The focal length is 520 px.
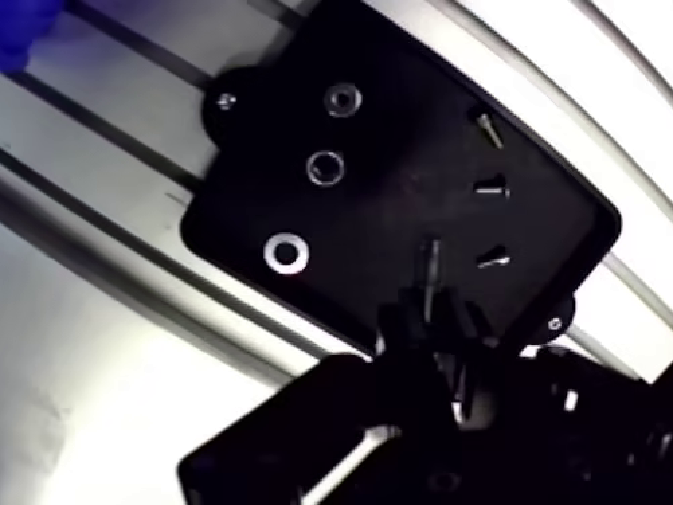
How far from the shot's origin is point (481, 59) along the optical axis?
0.782 ft

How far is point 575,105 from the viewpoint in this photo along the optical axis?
0.820 feet

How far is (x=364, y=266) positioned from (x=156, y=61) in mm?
156

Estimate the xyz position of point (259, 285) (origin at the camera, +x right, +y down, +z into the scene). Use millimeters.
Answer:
(-41, 17, 272)

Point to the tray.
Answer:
[400, 149]

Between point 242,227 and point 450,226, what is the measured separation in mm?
110

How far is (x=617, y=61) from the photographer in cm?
23.5

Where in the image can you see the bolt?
(430, 263)

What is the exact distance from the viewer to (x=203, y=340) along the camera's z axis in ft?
0.985

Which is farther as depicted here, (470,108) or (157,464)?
(157,464)

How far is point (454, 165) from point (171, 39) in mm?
158

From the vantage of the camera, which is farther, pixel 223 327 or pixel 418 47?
pixel 223 327

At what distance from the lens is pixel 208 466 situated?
0.300 feet

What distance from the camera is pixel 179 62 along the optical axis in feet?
0.796

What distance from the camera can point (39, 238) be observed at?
0.268 m

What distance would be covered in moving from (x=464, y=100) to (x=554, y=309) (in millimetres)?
128

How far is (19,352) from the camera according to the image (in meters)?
0.294

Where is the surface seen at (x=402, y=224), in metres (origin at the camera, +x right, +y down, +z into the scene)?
(0.034, -0.014, 0.269)
